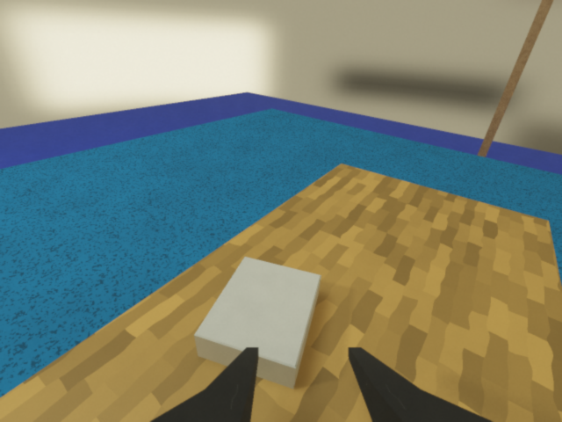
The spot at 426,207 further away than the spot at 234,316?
Yep.
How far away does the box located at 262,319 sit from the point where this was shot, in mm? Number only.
172
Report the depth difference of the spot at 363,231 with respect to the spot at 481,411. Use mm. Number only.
138
